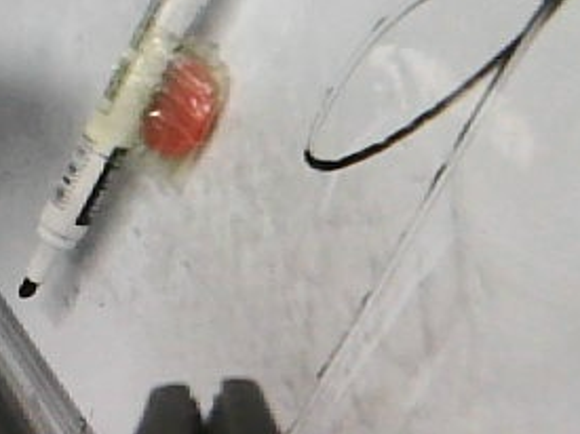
From where this photo was taken, how far away is the point at x=83, y=201, in mm? Format: JSON
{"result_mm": 308}
i need the depth for the point at x=45, y=76
(Unit: mm) Format: JSON
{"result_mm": 358}
How far off is the point at x=448, y=211 from the point at x=45, y=76, in mm? Format: JSON
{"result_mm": 170}
